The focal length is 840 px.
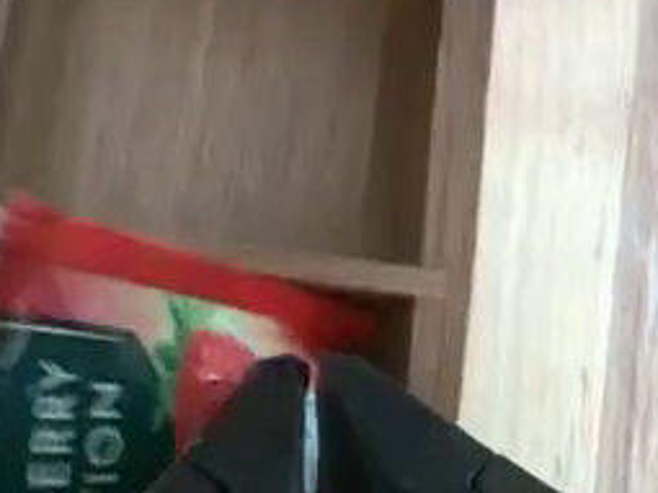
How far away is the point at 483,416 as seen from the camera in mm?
169

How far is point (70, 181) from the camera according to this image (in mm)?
154

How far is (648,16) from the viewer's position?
18.6 centimetres

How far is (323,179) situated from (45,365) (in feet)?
0.24

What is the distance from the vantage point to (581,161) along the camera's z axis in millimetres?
179

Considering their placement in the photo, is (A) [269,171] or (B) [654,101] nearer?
(A) [269,171]

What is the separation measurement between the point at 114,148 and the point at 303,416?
88 mm

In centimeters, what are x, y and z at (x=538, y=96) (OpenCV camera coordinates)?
(4.2, -3.1, 17.9)

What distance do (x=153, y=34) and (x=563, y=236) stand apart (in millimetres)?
92

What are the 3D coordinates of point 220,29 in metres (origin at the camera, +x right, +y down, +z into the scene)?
(-0.022, -0.043, 0.165)

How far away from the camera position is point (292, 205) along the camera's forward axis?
16.4 cm

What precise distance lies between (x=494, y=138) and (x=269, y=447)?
114mm

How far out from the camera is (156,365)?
116 millimetres

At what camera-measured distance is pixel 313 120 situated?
167mm

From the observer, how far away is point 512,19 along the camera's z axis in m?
0.18
